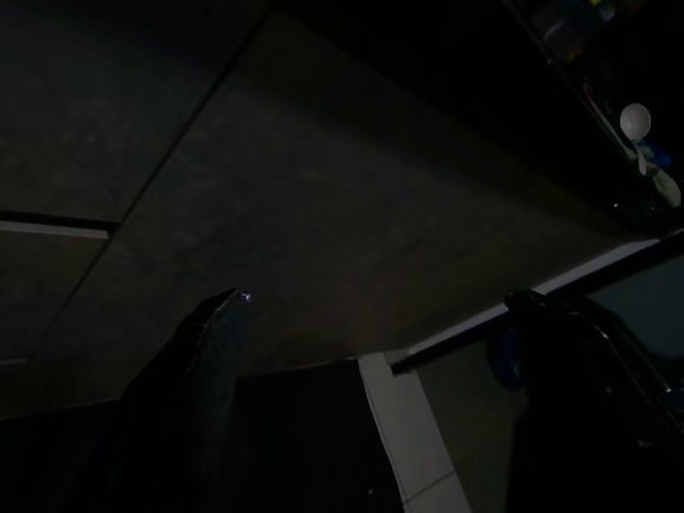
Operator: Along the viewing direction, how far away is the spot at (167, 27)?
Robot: It's 18.2 cm away.
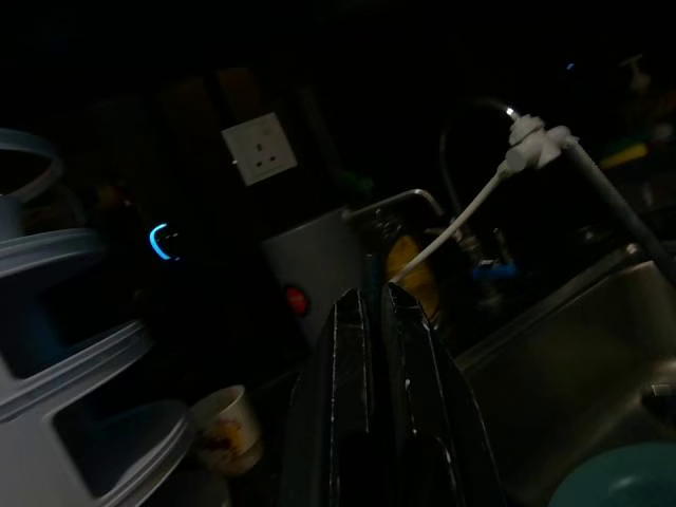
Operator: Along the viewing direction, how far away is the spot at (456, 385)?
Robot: It's 7.1 cm away.
